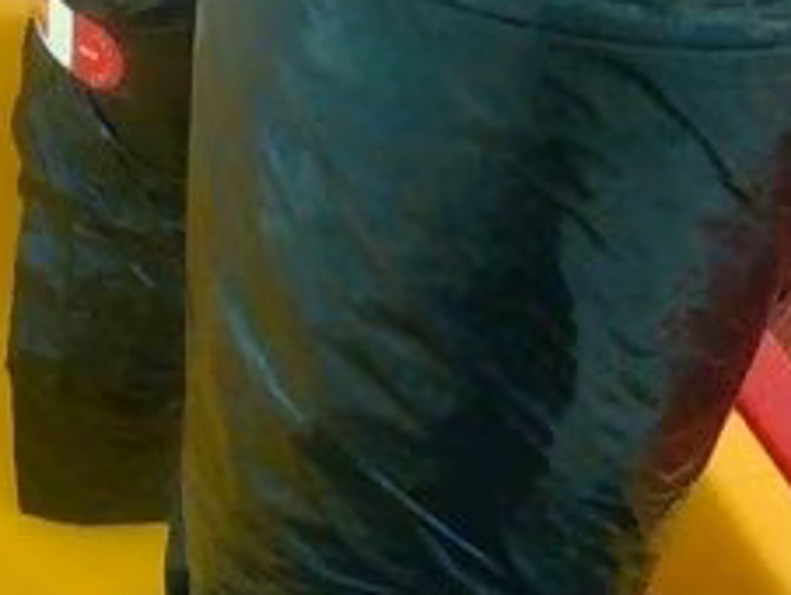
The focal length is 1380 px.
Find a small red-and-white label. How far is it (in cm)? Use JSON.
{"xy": [82, 43], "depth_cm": 19.3}
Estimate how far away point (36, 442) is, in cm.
23.6
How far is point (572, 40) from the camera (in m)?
0.072
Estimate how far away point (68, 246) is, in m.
0.210
